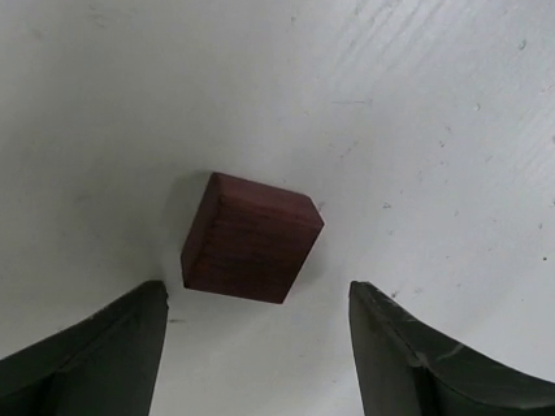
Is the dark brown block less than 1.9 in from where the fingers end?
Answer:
Yep
